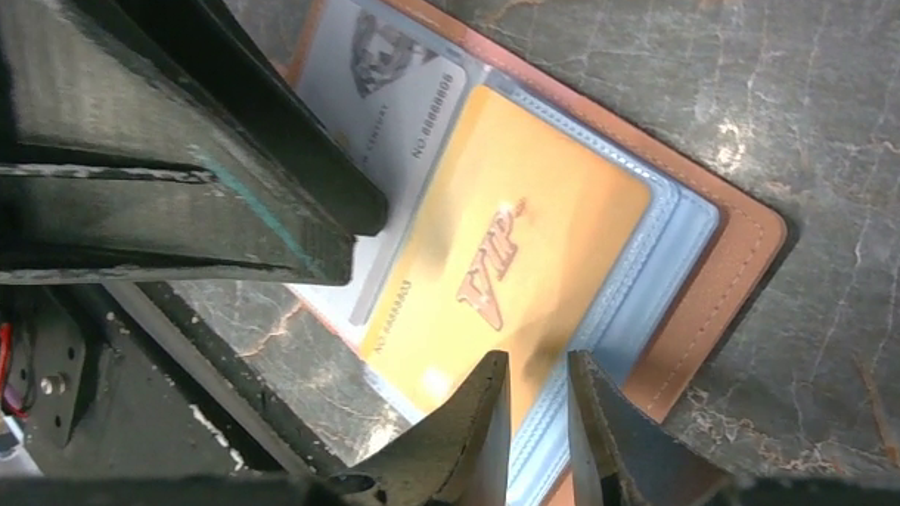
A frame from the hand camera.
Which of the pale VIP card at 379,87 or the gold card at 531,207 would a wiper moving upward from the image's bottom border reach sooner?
The gold card
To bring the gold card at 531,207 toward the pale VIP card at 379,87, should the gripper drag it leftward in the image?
Yes
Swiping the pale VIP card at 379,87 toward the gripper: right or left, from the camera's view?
Right
